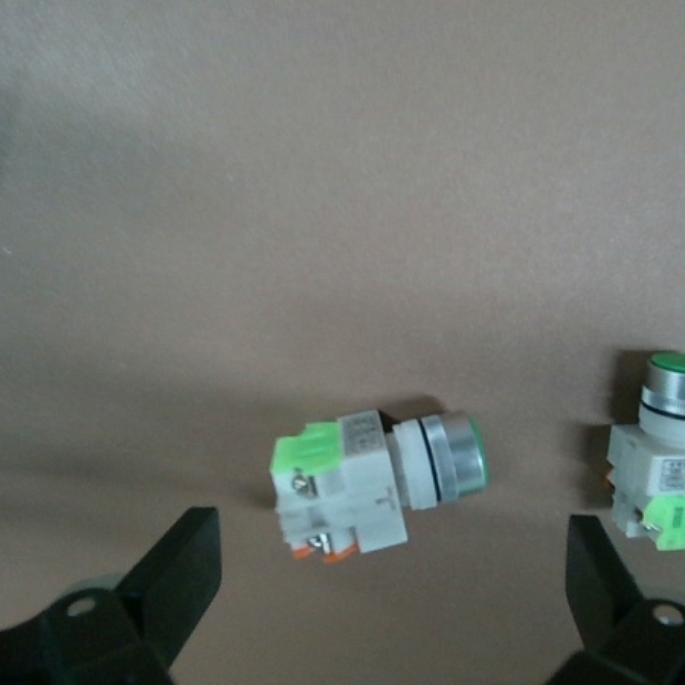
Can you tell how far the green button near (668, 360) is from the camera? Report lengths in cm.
20.6 cm
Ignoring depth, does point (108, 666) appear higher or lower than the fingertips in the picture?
Lower
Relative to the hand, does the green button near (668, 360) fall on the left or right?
Right
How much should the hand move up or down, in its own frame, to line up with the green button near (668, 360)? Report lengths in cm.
4.6 cm up
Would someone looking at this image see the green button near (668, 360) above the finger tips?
Yes
